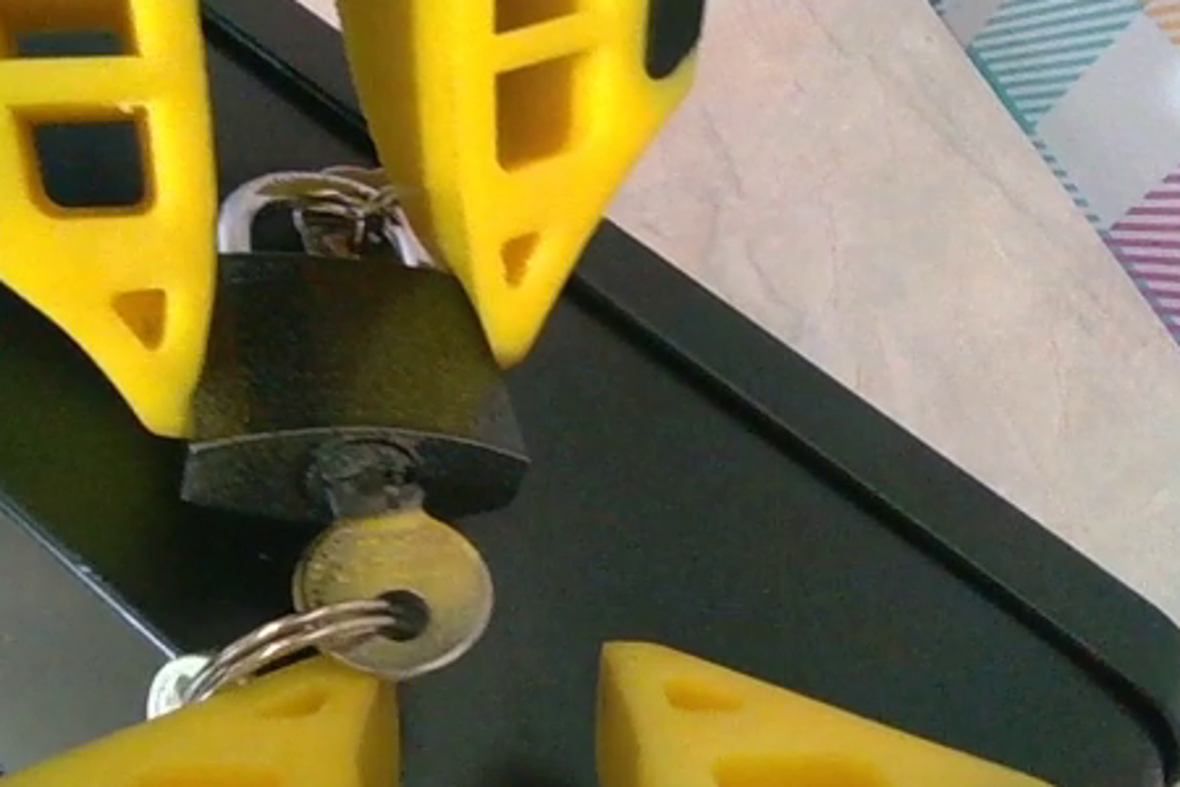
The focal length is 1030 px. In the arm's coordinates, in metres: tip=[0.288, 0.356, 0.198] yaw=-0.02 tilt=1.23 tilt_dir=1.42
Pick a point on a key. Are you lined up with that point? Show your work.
Key: pixel (394, 591)
Where the gripper would land if lowered vertically: (462, 737)
Offset right in the image: about -0.012 m
Offset up in the image: about 0.006 m
Image right, in the arm's axes = (cos(yaw), sin(yaw)) = (cos(-0.02), sin(-0.02)) = (1.000, -0.020)
Image up, in the arm's axes = (-sin(yaw), cos(yaw)) = (0.020, 1.000)
Move = offset right * image right + offset up * image up = -0.012 * (1.000, -0.020) + 0.006 * (0.020, 1.000) = (-0.012, 0.006) m
New position = tip + move = (0.288, 0.356) + (-0.012, 0.006) = (0.276, 0.362) m
Distance to move = sqrt((-0.012)^2 + 0.006^2) = 0.013 m
Lined up (within 0.02 m)? 0.013 < 0.02, so yes
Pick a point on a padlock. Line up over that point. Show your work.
Padlock: pixel (347, 384)
Where the gripper would land if lowered vertically: (462, 737)
Offset right in the image: about -0.018 m
Offset up in the image: about 0.022 m
Image right, in the arm's axes = (cos(yaw), sin(yaw)) = (cos(-0.02), sin(-0.02)) = (1.000, -0.020)
Image up, in the arm's axes = (-sin(yaw), cos(yaw)) = (0.020, 1.000)
Move = offset right * image right + offset up * image up = -0.018 * (1.000, -0.020) + 0.022 * (0.020, 1.000) = (-0.018, 0.022) m
New position = tip + move = (0.288, 0.356) + (-0.018, 0.022) = (0.270, 0.378) m
Distance to move = sqrt((-0.018)^2 + 0.022^2) = 0.028 m
Lined up to begin with (within 0.02 m)? 0.028 >= 0.02, so no
